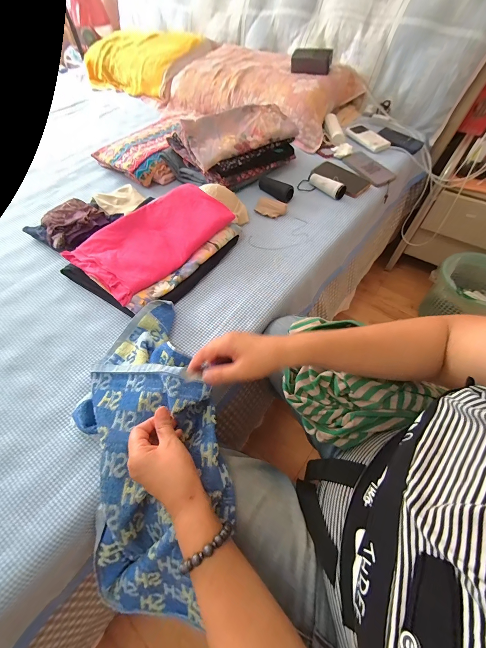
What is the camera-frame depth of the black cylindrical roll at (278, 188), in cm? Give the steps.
Edge pixels: (258, 182), (293, 196)
True span parallel to the image plane ≈ 10.3 cm
Apparent span = √((293 − 258)² + (196 − 182)²) = 38 px
Focal length ≈ 250 px
Depth = focal length × true span ÷ apparent span = 250 × 10.3 ÷ 38 = 67.8 cm
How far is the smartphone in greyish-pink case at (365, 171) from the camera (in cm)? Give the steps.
Edge pixels: (349, 154), (388, 184)
True span parallel to the image plane ≈ 14.7 cm
Apparent span = √((388 − 349)² + (184 − 154)²) = 49 px
Depth = focal length × true span ÷ apparent span = 250 × 14.7 ÷ 49 = 75.0 cm
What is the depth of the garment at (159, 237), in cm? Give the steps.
Edge pixels: (94, 279), (210, 196)
True span parallel to the image plane ≈ 31.2 cm
Apparent span = √((210 − 94)² + (279 − 196)²) = 143 px
Depth = focal length × true span ÷ apparent span = 250 × 31.2 ÷ 143 = 54.5 cm
